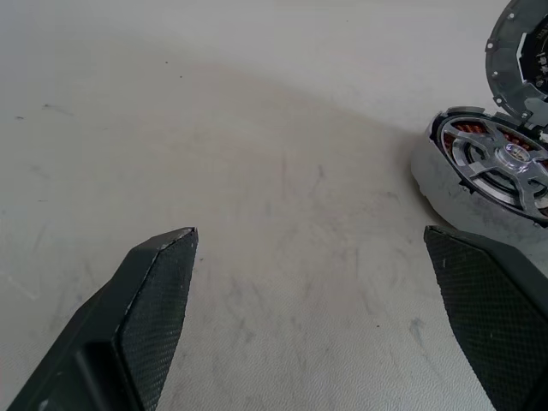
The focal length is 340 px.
the lid near x=507, y=58 z-depth: 178 mm
distance between the motor housing near x=430, y=175 and the lid near x=507, y=58: 78 mm
depth separation point x=452, y=279 to point x=480, y=188: 64 mm
point x=16, y=209 range from camera: 134 mm
camera depth of the motor housing near x=430, y=175: 172 mm
